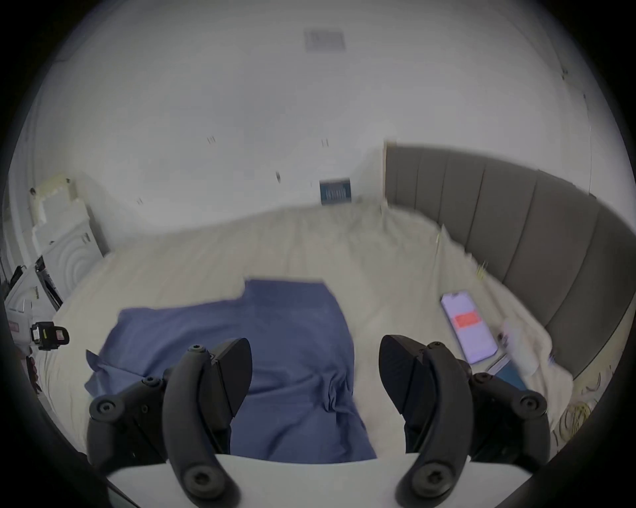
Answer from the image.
distance camera the point at (403, 146)
Answer in inches. Leave out the unit.
Answer:
27.2
How far off is the point at (393, 121) from whoever took this picture in inches? Leave out the unit.
Answer:
33.4
Estimate the camera's range to the point at (387, 254). Answer in inches. Leave out the unit.
Answer:
19.7
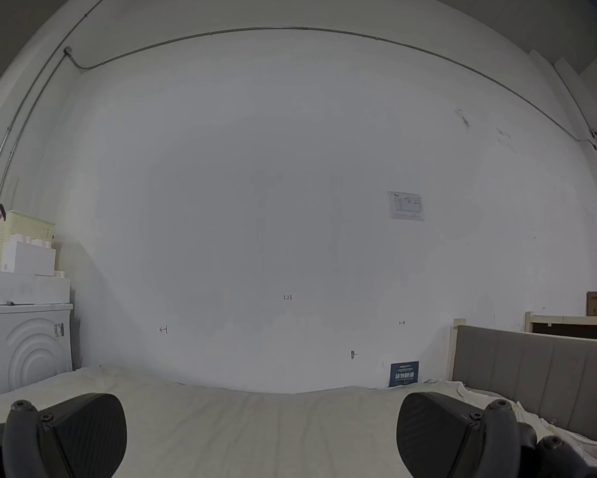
distance camera the point at (82, 96)
Answer in inches. Leave out the unit.
Answer:
55.2
How far off is the point at (173, 430) from whoever took this picture in inches? Leave out the unit.
Answer:
20.7
Estimate the camera's range to the point at (468, 346). Answer in inches. Leave out the unit.
Answer:
38.1
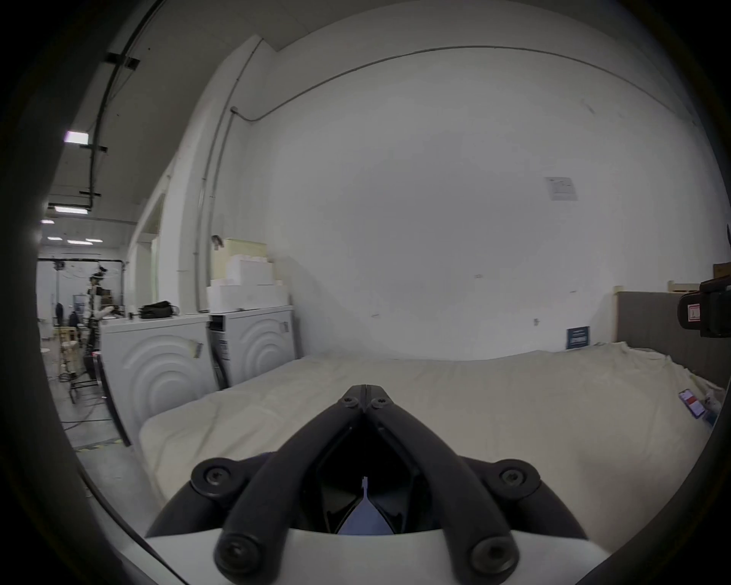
distance camera the point at (230, 125)
Answer in inches. Leave out the unit.
Answer:
64.7
How far off is the point at (363, 253) from whoever took this picture in inches? Leave out the unit.
Answer:
54.1
Estimate the camera's range to the point at (199, 433). Answer in inches. Leave out the unit.
Answer:
16.9
